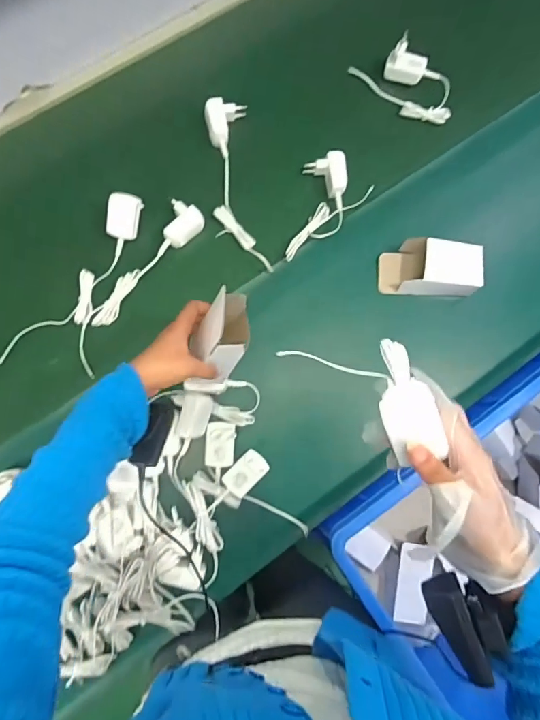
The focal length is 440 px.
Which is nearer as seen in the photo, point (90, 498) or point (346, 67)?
point (90, 498)

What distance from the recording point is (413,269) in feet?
2.207

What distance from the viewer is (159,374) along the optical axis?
46.5 cm

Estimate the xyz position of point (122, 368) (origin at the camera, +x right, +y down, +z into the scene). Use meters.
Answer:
(-0.150, 0.008, 0.446)

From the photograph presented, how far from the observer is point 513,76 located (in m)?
0.855

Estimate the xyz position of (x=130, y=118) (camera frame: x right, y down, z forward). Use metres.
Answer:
(-0.230, -0.397, 0.721)

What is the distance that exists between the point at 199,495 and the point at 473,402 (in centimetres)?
43.6

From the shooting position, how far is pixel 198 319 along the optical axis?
530 millimetres

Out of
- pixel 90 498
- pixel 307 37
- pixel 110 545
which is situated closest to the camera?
pixel 90 498

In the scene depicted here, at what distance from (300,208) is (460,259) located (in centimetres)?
25.4

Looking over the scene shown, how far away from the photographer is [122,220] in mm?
627

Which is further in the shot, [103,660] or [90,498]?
[103,660]

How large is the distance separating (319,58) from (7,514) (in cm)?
78.8

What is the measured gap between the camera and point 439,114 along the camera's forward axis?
0.729 meters

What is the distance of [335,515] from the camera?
2.048ft

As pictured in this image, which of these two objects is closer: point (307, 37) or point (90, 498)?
point (90, 498)

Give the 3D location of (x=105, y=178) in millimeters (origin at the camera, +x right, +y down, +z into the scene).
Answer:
(-270, -299, 720)

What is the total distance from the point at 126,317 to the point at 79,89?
37.2cm

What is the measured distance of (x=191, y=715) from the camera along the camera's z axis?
261 mm

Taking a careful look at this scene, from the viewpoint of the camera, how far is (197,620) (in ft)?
1.992

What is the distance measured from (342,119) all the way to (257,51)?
184 millimetres

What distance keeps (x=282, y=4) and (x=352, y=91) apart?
178mm

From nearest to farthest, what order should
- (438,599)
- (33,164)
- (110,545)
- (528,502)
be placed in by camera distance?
1. (438,599)
2. (110,545)
3. (33,164)
4. (528,502)
